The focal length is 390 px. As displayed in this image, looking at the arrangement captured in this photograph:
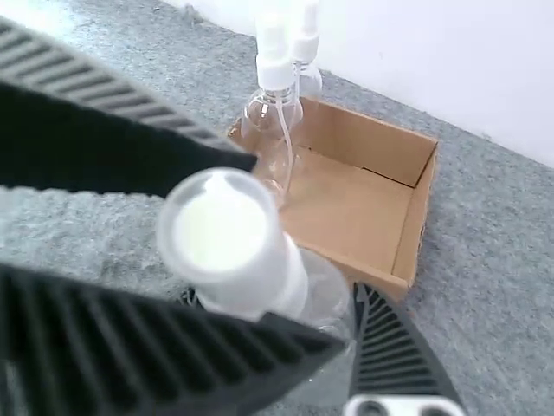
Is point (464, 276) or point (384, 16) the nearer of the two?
point (464, 276)

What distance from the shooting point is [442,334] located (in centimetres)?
27.6

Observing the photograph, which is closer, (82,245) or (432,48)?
(82,245)

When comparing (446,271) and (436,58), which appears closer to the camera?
(446,271)

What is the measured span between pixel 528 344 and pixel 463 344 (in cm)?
5.3

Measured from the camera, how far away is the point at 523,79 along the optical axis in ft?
1.353

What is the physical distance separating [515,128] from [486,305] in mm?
247

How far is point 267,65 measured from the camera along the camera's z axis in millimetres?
284

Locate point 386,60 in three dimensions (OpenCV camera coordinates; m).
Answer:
(0.125, -0.183, 0.481)

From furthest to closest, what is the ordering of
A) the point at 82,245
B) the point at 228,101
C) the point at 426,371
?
the point at 228,101 > the point at 82,245 > the point at 426,371

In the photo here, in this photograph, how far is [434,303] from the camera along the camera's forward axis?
0.955 feet

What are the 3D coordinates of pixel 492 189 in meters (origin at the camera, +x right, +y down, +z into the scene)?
(0.194, -0.019, 0.368)

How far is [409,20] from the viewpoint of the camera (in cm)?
43.6

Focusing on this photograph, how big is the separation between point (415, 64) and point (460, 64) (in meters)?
0.051

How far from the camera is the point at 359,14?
0.461m

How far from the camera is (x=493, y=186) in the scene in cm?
37.1

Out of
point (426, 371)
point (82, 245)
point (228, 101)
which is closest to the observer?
point (426, 371)

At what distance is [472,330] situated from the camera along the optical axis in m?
0.281

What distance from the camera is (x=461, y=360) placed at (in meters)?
0.266

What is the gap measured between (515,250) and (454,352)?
115mm

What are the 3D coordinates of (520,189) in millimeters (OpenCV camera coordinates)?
(224, -19, 373)

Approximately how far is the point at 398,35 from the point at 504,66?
4.68 inches

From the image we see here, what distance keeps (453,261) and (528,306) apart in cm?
6.3
